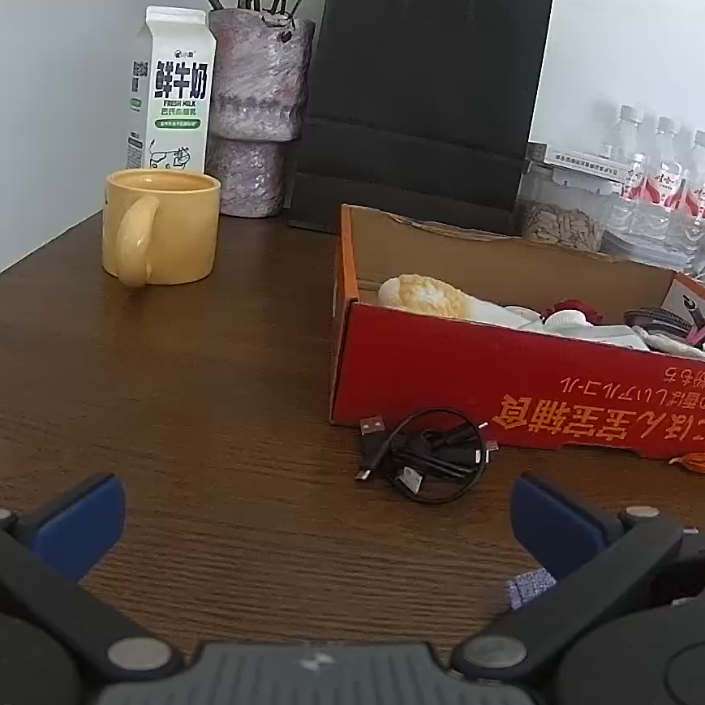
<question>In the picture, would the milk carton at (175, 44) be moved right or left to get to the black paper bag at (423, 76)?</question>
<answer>right</answer>
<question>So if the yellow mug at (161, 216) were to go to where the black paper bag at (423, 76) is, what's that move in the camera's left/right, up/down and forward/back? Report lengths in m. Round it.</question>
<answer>right 0.23, then up 0.19, then forward 0.18</answer>
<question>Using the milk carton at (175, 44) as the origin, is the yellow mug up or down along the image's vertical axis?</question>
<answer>down</answer>
